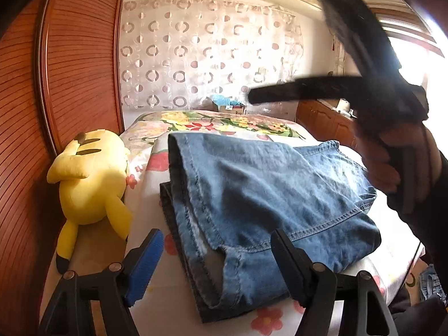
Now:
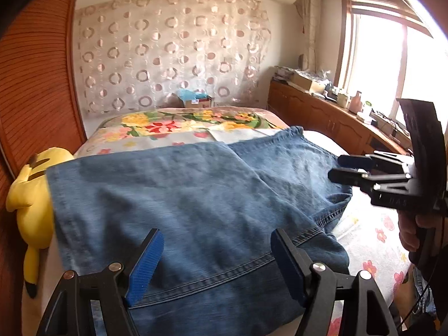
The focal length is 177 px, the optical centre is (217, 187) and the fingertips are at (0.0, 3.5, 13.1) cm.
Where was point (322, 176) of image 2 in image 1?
[354, 180]
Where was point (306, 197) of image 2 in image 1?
[347, 192]
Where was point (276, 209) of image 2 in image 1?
[332, 195]
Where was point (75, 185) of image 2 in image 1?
[200, 153]
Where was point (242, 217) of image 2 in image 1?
[314, 196]
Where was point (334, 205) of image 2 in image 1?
[366, 200]
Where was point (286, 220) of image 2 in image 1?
[339, 202]
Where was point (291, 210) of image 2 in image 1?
[342, 197]
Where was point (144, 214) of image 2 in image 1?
[256, 185]
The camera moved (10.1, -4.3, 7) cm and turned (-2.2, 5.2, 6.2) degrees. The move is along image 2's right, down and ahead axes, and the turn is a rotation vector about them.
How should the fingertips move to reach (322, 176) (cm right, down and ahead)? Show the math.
Same point in image 1: (354, 180)
Lens distortion: too large to triangulate
Depth: about 28.9 cm
Right of the camera: about 19.7 cm
Down from the camera: about -2.1 cm
From the fingertips = (right, down, depth) - fingertips = (19.7, -2.1, 28.9) - (0.0, 3.5, 13.1) = (19.7, -5.6, 15.8) cm
Between the fingers? no
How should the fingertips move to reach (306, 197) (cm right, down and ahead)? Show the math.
Same point in image 1: (347, 192)
Lens distortion: too large to triangulate
Depth: about 23.3 cm
Right of the camera: about 13.0 cm
Down from the camera: about 1.4 cm
From the fingertips = (right, down, depth) - fingertips = (13.0, 1.4, 23.3) - (0.0, 3.5, 13.1) = (13.0, -2.1, 10.2) cm
Between the fingers? no
